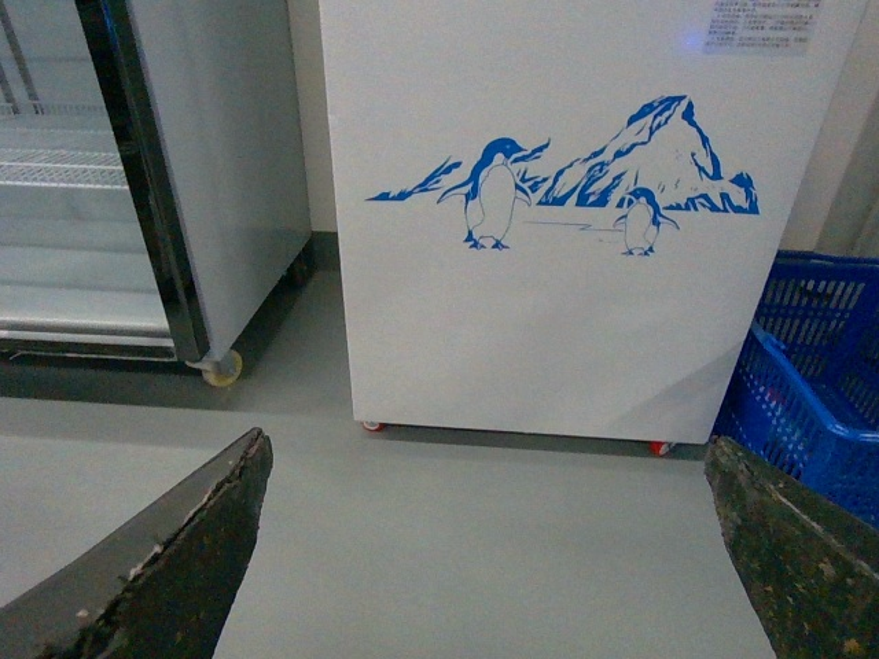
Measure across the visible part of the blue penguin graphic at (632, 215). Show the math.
Actual span ≈ 6.5 cm
Endpoints: (620, 199), (655, 244)
Span in pixels = √((655 - 620)² + (244 - 199)²) = 57 px
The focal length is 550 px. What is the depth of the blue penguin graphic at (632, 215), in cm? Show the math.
Depth = focal length · actual span / span in pixels = 550 · 6.5 / 57 = 62.7 cm
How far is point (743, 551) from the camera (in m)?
0.088
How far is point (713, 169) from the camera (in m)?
0.565
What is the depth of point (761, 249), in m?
0.601
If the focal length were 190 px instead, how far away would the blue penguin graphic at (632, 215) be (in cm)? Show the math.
Depth = focal length · actual span / span in pixels = 190 · 6.5 / 57 = 21.7 cm
